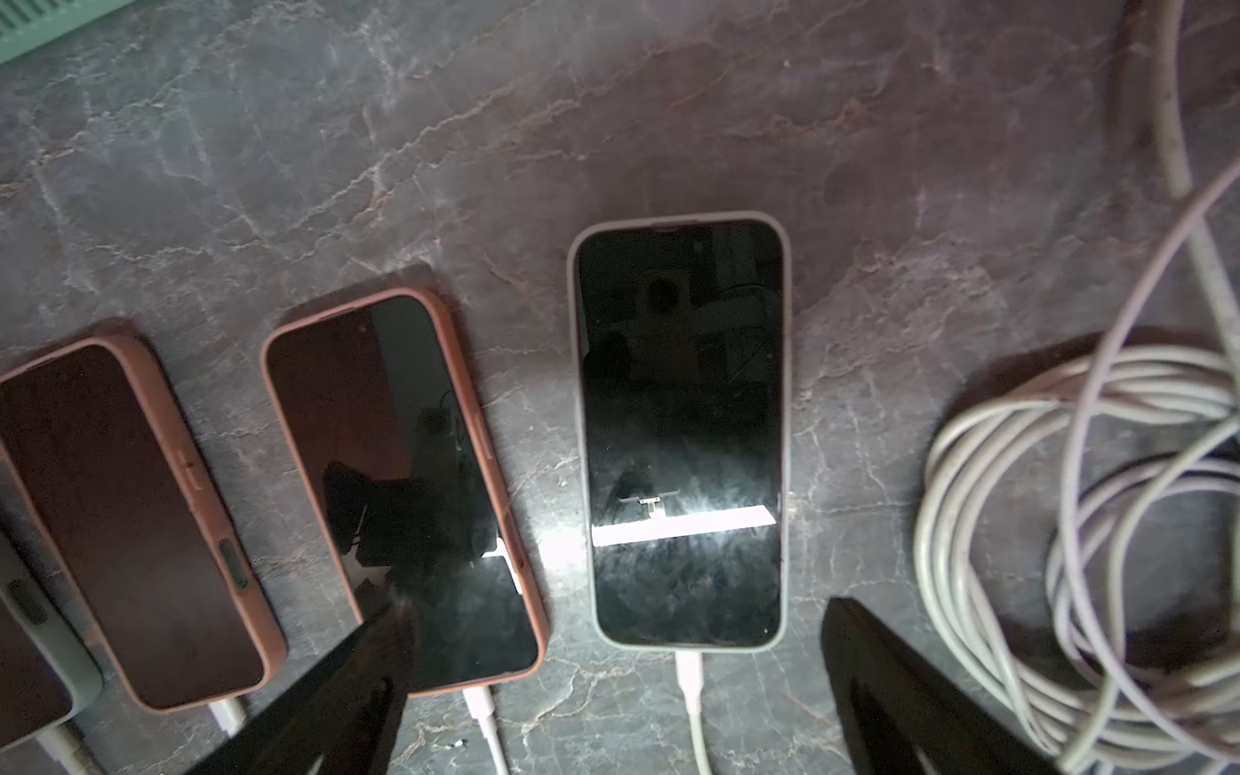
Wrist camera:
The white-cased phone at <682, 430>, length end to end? About 149 mm.
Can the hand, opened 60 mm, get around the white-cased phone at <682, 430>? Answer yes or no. No.
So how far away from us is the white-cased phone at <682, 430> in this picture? About 154 mm.
